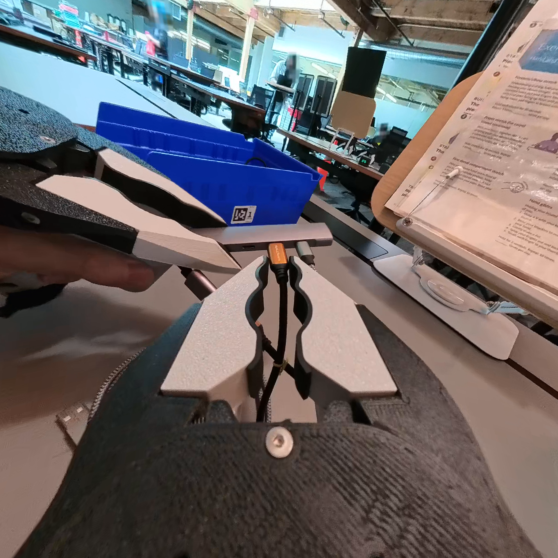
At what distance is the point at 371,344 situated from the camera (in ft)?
0.252

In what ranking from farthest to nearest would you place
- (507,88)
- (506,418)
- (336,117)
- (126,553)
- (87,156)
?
(336,117)
(507,88)
(506,418)
(87,156)
(126,553)

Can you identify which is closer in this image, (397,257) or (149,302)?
(149,302)

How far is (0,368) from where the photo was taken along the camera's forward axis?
0.144 meters

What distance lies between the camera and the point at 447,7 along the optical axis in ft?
15.152

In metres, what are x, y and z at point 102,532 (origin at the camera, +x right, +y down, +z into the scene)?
(-0.029, 0.042, 0.038)

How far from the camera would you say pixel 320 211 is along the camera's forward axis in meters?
0.586

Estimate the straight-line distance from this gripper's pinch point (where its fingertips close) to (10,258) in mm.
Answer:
135

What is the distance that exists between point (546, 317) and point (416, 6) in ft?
25.458

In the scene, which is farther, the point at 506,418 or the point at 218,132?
the point at 218,132

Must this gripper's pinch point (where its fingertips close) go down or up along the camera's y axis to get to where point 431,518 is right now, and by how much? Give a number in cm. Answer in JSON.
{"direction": "down", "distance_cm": 5.5}

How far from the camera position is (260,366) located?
76 millimetres

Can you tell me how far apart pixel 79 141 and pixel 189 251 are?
90 mm

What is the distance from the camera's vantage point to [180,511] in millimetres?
41

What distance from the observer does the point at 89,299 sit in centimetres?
20.0

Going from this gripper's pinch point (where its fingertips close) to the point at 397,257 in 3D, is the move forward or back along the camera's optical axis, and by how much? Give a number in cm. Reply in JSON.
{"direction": "forward", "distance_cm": 33.4}

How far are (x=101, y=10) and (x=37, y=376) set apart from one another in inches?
268.10

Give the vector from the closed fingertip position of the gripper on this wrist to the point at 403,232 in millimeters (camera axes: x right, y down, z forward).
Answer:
(174, -51, 174)

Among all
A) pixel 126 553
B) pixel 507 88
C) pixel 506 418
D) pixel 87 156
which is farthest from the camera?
pixel 507 88

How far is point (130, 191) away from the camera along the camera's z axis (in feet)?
0.478

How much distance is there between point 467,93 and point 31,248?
0.484 meters

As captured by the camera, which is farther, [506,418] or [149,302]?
[506,418]

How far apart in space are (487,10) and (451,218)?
725.7 centimetres

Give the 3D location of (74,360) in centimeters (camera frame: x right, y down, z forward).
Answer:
(-14.0, 5.6, 16.0)

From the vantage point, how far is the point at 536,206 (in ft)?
0.868

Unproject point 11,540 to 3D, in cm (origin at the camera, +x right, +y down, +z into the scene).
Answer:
(-11.4, 11.1, 10.0)

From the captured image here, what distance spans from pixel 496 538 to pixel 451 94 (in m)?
0.459
